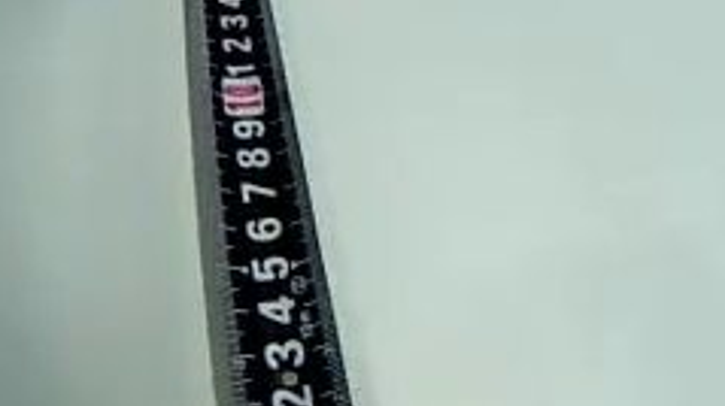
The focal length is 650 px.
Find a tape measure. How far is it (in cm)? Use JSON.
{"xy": [280, 352], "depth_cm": 12.9}
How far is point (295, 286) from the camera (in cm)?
13.8
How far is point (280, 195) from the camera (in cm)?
15.4
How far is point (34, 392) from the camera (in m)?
0.138
